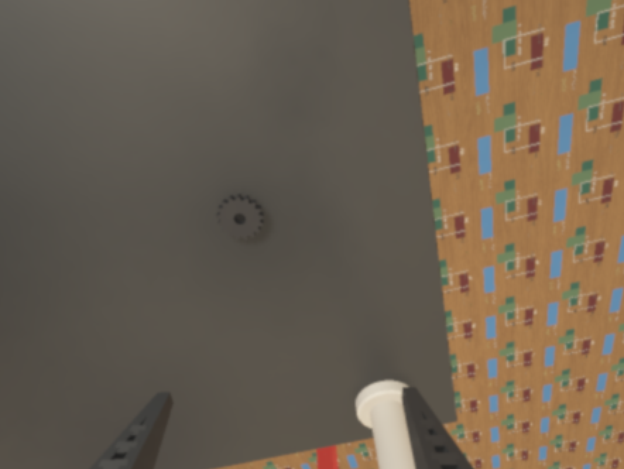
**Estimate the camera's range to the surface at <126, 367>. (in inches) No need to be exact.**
21 inches or so.

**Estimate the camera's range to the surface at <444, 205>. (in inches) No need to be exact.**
55 inches or so.

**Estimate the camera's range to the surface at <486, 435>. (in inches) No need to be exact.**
80 inches or so.

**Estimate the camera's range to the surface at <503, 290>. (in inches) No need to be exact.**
62 inches or so.

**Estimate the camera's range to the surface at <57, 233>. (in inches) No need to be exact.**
17 inches or so.

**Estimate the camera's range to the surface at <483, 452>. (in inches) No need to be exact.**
83 inches or so.

